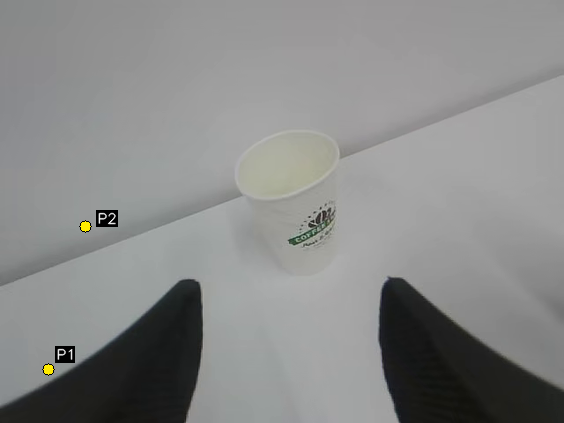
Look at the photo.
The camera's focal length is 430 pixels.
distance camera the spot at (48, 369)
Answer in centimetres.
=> 38.2 centimeters
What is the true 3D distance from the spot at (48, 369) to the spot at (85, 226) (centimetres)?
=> 15.9 centimeters
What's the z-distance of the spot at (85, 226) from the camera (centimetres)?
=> 48.8 centimeters
